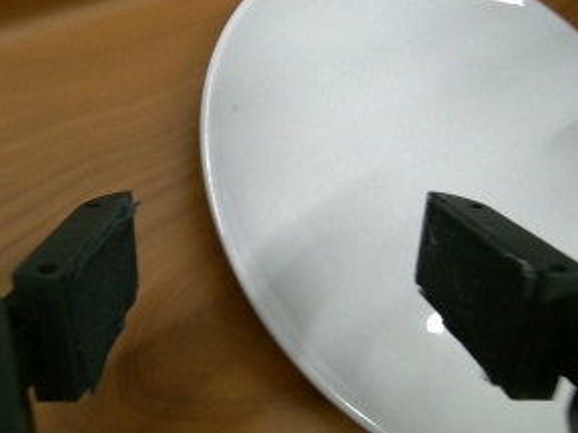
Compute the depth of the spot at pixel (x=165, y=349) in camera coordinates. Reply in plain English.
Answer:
12.0 centimetres, roughly.
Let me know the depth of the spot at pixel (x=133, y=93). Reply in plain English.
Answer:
14.4 centimetres.
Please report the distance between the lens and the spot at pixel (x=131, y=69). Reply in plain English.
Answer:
Looks like 14.7 centimetres.
